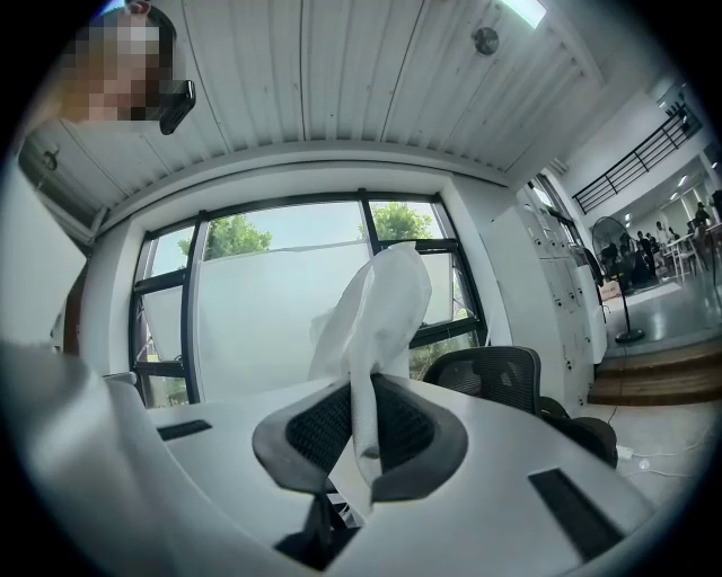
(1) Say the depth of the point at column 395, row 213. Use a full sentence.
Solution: From the lens, the point at column 395, row 213 is about 1731 millimeters away.
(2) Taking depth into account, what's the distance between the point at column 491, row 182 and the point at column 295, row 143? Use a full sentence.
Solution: The vector from the point at column 491, row 182 to the point at column 295, row 143 has a length of 2400 millimeters.
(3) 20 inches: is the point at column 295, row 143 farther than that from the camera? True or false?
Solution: True.
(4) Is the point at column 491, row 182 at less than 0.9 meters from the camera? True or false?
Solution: False.
